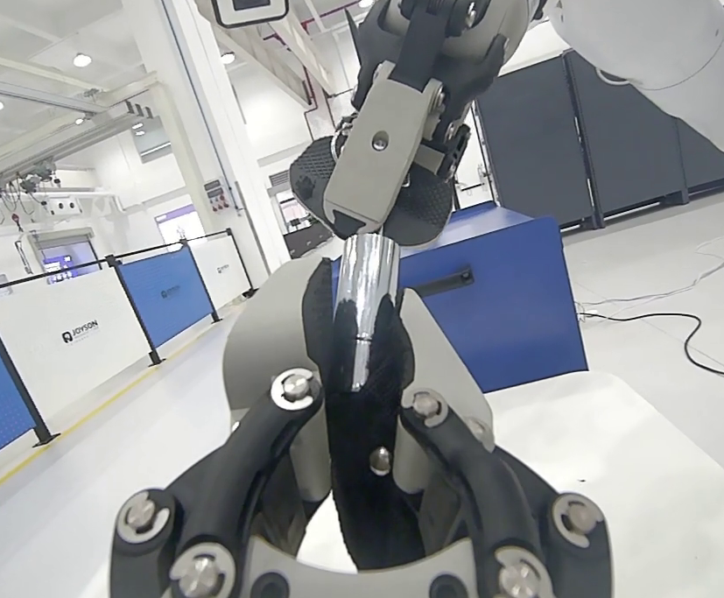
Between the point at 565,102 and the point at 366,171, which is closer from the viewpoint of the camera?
the point at 366,171

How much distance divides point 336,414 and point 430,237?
74mm

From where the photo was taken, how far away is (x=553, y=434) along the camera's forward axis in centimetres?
46.8

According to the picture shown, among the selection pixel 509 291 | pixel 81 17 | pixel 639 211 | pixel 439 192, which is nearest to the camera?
pixel 439 192

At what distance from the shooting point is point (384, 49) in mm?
141

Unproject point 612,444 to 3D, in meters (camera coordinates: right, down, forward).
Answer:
(0.258, 0.149, 0.422)

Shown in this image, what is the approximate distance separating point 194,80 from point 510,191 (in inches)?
156.30

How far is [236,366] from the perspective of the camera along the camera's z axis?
9.9cm

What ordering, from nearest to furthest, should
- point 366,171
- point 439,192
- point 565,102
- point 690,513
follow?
point 366,171 < point 439,192 < point 690,513 < point 565,102

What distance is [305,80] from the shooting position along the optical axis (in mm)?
7578

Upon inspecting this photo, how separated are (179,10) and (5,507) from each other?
4.965 meters

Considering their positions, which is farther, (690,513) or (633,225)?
(633,225)

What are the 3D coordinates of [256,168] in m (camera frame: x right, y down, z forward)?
(-1.634, -2.010, 6.454)

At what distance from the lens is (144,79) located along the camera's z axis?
5023mm

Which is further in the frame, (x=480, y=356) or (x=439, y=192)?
(x=480, y=356)

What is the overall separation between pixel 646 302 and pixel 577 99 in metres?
2.410

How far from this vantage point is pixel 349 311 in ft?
0.396

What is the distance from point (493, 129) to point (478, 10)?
13.797 ft

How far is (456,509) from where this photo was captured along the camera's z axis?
76mm

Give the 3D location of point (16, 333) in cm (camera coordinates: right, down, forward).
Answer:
(-260.8, 25.7, 306.3)

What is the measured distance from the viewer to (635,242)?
126.97 inches

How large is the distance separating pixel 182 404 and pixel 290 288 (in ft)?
10.208

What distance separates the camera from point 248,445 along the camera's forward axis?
0.264ft
